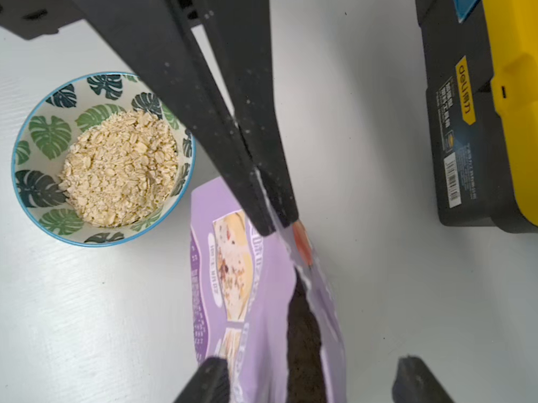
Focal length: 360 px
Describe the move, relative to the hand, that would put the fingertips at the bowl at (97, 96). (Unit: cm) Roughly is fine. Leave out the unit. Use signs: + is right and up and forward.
-17, 1, 21
